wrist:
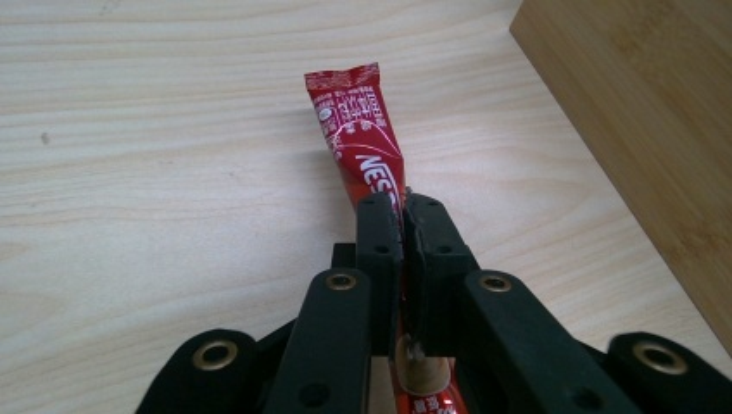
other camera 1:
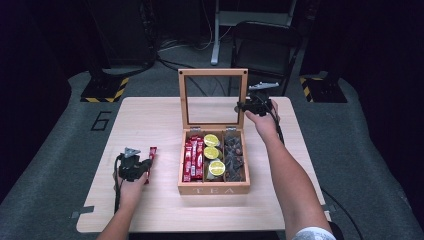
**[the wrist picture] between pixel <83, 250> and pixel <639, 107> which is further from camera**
pixel <639, 107>

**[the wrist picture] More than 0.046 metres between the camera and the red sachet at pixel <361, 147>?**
yep

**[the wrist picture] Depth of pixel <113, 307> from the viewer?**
0.114 metres

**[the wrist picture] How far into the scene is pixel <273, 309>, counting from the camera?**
0.120 metres

